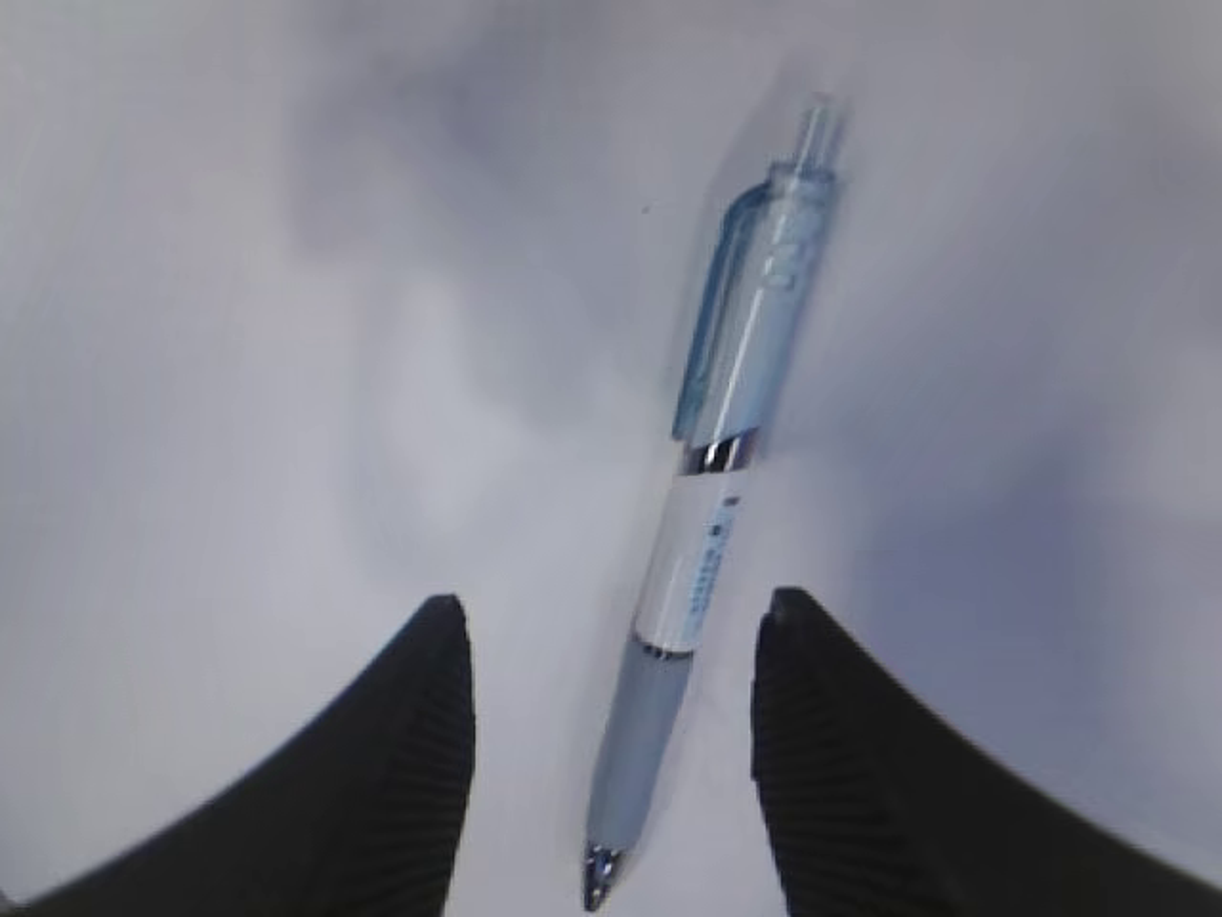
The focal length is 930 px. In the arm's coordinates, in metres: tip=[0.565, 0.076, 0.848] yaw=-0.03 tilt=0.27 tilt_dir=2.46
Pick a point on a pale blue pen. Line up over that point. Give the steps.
Pale blue pen: at (711, 516)
Going straight down, the gripper lands at: (657, 495)
Error right in the picture ≈ 0.010 m
Error up in the picture ≈ -0.002 m
Picture right, in the arm's axes = (cos(yaw), sin(yaw)) = (cos(-0.03), sin(-0.03)) = (1.000, -0.030)
Picture up, in the arm's axes = (-sin(yaw), cos(yaw)) = (0.030, 1.000)
Move = error right × picture right + error up × picture up = 0.010 × (1.000, -0.030) + (-0.002) × (0.030, 1.000) = (0.010, -0.002) m
Goal = tip + move = (0.565, 0.076) + (0.010, -0.002) = (0.575, 0.074) m
Distance to move = √(0.010² + (-0.002)²) = 0.010 m
Already lined up (within 0.02 m)? 0.010 < 0.02, so yes
